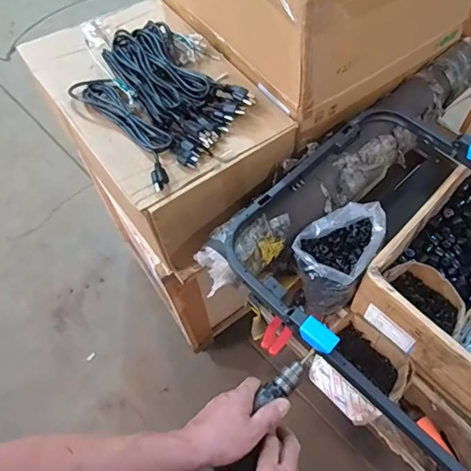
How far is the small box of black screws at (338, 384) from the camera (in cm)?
81.3
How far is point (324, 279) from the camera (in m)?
0.817
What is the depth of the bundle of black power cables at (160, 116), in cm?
87.3
